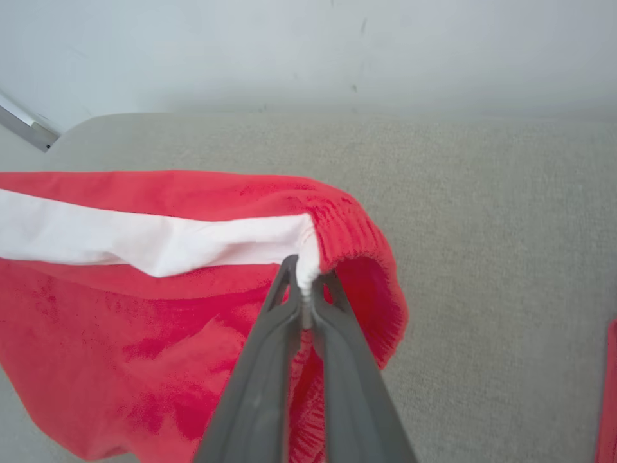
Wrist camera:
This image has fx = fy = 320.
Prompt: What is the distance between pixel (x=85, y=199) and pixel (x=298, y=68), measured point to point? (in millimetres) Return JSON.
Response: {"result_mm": 359}

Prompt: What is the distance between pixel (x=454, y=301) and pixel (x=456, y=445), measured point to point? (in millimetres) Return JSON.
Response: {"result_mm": 78}

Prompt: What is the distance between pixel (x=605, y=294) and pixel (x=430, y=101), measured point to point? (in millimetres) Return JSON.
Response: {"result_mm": 328}

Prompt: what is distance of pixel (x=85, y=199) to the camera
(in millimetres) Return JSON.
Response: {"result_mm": 181}

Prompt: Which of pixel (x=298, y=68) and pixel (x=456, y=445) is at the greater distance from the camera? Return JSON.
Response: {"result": "pixel (x=298, y=68)"}

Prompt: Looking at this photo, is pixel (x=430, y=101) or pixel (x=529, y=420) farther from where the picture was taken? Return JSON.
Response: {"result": "pixel (x=430, y=101)"}

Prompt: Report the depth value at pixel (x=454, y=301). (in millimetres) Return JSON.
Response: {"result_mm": 195}

